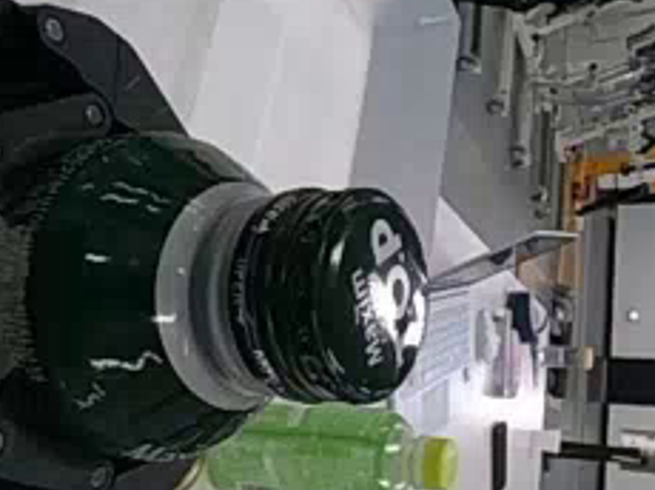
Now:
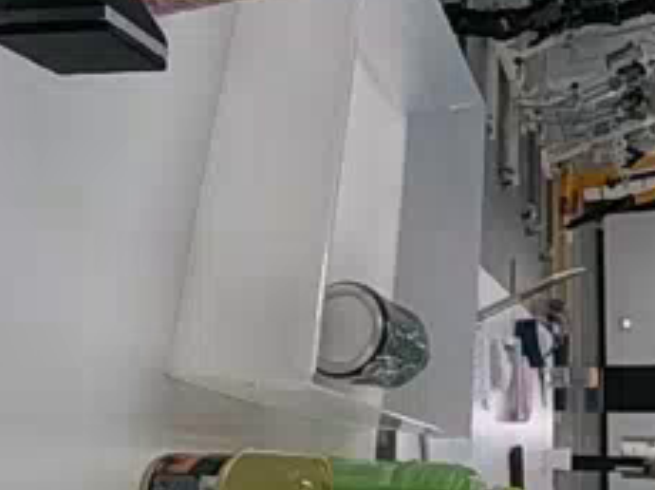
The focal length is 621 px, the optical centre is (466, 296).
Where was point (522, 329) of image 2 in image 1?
[514, 301]
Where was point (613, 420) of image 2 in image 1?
[614, 411]
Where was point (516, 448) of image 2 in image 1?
[500, 425]
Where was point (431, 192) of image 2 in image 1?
[392, 116]
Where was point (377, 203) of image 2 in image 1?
[327, 121]
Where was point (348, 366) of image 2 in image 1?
hidden
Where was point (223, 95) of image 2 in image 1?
out of view
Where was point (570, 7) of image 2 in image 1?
out of view
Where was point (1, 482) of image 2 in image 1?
out of view
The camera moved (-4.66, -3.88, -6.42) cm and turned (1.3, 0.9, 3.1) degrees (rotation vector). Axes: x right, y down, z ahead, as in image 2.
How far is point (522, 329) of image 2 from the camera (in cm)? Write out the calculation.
Same point in image 1: (514, 301)
Lens distortion: small
Without the rotation = (514, 301) rotated by (-1.3, -0.9, -3.1) degrees = (505, 313)
Shift in x = 505 − 522 = -17 px
Pixels from centre = 505 − 466 = 39 px
Depth = (focal length × move right − pixels from centre × move ahead) ÷ shift = (621 × (-4.66) − 39 × (-6.42)) ÷ (-17) = (-2893.86 − (-250.38)) ÷ (-17) = -2643.48 ÷ (-17) = 155.5 cm
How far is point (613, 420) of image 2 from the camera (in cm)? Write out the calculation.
Same point in image 1: (614, 411)
Lens distortion: small
Without the rotation = (614, 411) rotated by (-1.3, -0.9, -3.1) degrees = (611, 417)
Shift in y = 417 − 420 = -3 px, too small to triangulate
Estimated depth ≈ 749.1 cm
